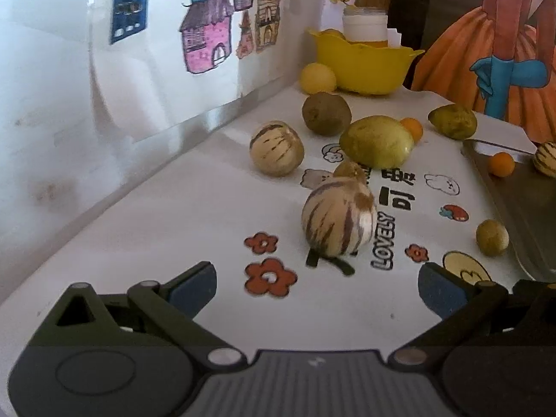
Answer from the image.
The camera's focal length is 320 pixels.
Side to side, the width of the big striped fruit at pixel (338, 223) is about 4.7 centimeters.
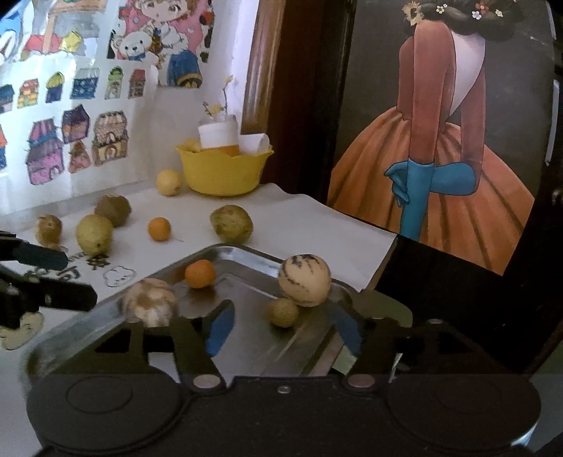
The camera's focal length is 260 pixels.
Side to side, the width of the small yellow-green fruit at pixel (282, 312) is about 2.8 centimeters.
